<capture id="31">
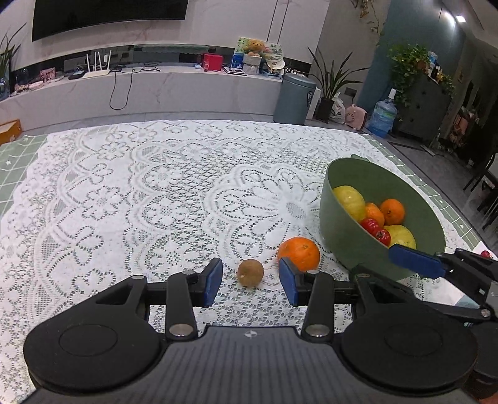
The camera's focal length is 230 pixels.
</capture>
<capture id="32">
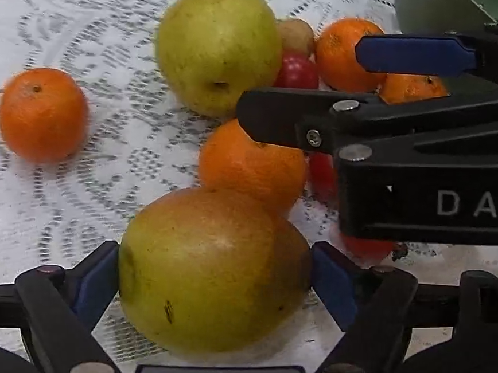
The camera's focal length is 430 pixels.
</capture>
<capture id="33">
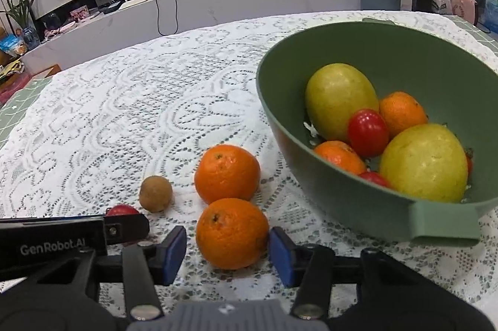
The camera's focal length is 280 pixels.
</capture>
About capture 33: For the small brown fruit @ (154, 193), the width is 26 millimeters.
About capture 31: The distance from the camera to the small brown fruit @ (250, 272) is 220 millimeters.
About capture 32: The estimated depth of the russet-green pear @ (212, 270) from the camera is 114 millimeters.
